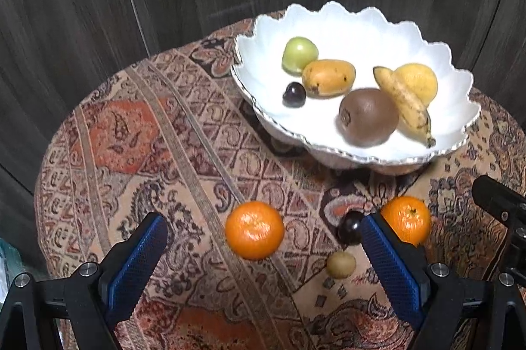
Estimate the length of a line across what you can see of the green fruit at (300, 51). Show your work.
Real size: about 4.9 cm
Edges: (283, 69), (311, 41)
Apparent size = sqrt((311 - 283)^2 + (69 - 41)^2) = 40 px
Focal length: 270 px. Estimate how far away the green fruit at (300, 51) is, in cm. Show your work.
Distance from the camera = focal length * real size / apparent size = 270 * 4.9 / 40 = 33.1 cm
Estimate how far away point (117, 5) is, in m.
0.336
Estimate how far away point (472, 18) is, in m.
0.303
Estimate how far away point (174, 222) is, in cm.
21.9
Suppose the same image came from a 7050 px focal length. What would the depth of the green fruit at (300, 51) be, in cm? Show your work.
Distance from the camera = focal length * real size / apparent size = 7050 * 4.9 / 40 = 863.6 cm
